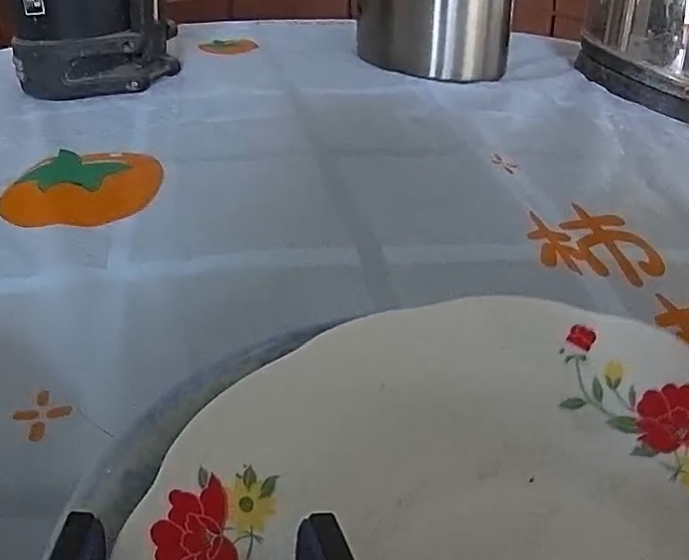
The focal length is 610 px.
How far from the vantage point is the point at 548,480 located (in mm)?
150

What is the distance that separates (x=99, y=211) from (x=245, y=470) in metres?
0.184

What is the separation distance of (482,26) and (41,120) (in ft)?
1.109

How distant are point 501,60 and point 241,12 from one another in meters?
1.736

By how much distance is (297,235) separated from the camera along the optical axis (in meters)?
0.263

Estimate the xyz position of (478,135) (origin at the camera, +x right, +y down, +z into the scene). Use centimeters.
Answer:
(8.8, -9.3, 37.8)

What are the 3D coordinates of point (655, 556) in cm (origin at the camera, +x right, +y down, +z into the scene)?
(8.6, 6.6, 13.3)

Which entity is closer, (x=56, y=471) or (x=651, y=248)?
(x=56, y=471)

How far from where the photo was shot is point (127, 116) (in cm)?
37.1

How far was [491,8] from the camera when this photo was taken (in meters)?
0.448

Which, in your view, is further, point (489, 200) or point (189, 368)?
point (489, 200)

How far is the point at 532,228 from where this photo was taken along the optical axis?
0.288 metres

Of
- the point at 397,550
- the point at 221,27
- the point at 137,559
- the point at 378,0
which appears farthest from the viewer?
the point at 221,27

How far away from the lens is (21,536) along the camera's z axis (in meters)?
0.136

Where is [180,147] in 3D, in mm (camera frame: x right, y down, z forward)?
(-89, -77, 333)

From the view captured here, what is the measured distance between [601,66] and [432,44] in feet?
0.652

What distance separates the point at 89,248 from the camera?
247 millimetres

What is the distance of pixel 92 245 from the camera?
0.248 m

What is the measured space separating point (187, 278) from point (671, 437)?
18.0 centimetres

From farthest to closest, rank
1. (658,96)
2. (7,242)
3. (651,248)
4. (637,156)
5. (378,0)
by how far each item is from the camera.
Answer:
1. (658,96)
2. (378,0)
3. (637,156)
4. (651,248)
5. (7,242)

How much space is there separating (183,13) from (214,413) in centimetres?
209.3

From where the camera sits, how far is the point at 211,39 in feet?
1.762

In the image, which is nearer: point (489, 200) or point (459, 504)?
point (459, 504)
